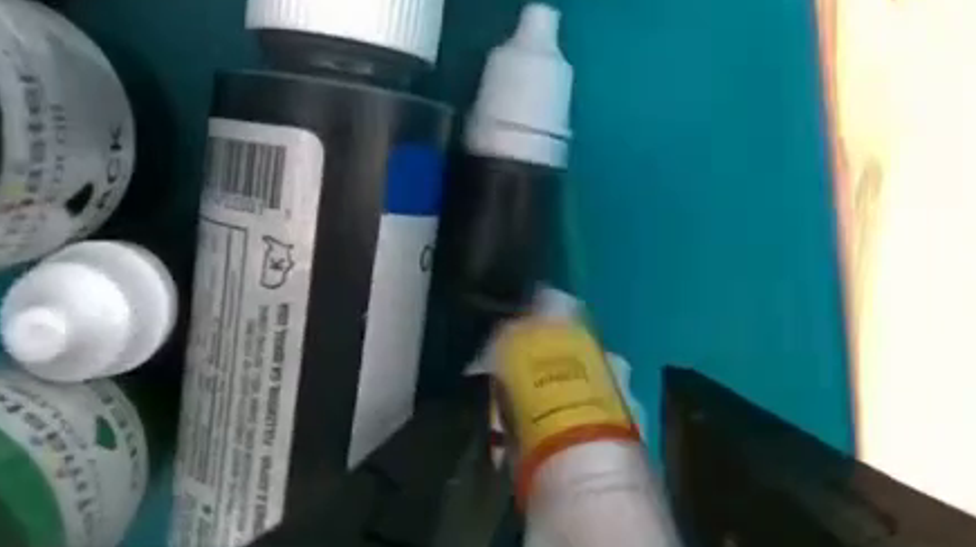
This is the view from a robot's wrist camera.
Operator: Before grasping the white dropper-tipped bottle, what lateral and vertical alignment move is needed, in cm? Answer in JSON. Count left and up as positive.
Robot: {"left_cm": 6.0, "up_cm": 2.0}
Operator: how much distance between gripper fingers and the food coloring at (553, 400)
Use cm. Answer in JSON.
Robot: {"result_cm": 1.5}
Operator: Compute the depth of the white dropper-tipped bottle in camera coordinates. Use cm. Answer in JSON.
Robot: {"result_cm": 8.8}
